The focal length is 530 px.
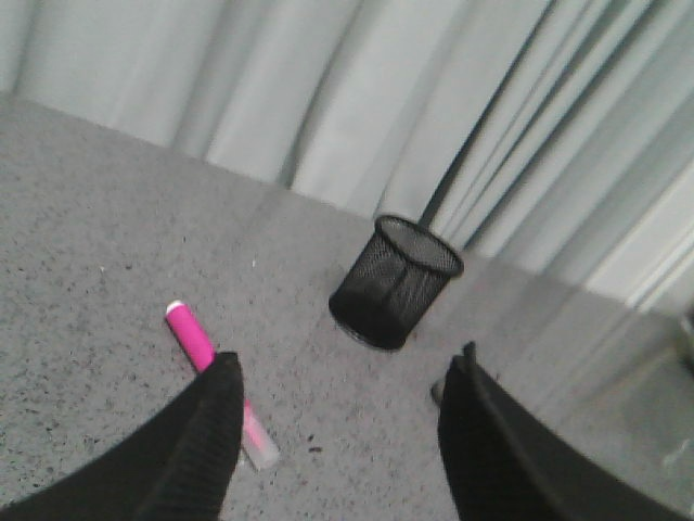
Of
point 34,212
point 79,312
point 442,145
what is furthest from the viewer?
point 442,145

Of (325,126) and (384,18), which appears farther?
(325,126)

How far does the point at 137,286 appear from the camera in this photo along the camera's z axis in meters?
0.385

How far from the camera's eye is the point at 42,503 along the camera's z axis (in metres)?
0.061

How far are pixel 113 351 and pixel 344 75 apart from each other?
0.431 m

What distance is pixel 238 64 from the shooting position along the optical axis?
0.596 metres

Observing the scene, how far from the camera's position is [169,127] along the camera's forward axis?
0.597m

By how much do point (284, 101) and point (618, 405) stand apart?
20.75 inches

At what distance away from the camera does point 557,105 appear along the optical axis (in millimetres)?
741

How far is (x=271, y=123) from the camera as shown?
63.2 cm

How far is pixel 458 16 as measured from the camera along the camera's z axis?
0.606 m

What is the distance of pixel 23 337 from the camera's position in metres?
0.302

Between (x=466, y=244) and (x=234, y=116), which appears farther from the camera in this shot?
(x=466, y=244)

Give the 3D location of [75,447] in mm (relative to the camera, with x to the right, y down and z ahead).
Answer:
(-133, 102, 264)

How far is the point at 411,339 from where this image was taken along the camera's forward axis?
0.518 metres

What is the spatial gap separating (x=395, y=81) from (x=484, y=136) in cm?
16.9

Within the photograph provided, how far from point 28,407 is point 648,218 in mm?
953

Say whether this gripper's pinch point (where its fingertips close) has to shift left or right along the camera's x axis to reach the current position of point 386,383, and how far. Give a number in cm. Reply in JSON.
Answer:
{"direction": "right", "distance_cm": 3.2}

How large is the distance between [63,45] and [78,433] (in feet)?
1.389

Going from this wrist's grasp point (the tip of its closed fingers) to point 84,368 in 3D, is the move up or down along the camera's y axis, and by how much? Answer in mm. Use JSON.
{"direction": "down", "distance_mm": 40}

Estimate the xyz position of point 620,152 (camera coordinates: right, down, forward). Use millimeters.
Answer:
(419, -132, 826)

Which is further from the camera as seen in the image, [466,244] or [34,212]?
[466,244]

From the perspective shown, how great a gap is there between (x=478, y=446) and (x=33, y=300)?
320mm

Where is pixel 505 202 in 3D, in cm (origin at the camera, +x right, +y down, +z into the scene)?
(24.4, -5.6, 82.5)

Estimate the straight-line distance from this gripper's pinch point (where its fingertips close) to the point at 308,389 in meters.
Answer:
0.281

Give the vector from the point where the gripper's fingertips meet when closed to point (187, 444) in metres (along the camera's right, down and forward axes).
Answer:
(-0.022, -0.004, -0.041)

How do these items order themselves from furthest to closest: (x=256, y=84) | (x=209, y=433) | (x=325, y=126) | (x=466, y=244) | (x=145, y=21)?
(x=466, y=244) > (x=325, y=126) > (x=256, y=84) > (x=145, y=21) > (x=209, y=433)
